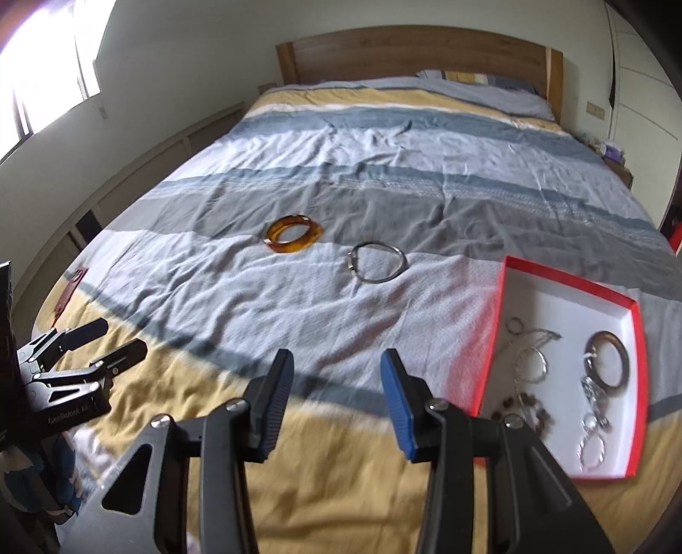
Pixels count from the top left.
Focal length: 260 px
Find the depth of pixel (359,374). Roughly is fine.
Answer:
0.22 metres
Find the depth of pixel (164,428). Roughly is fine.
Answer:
0.06 metres
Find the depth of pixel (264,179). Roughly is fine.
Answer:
0.54 metres
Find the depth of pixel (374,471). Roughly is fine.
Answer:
0.16 metres
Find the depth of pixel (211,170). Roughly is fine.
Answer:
0.68 metres
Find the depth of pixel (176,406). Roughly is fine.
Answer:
0.21 metres
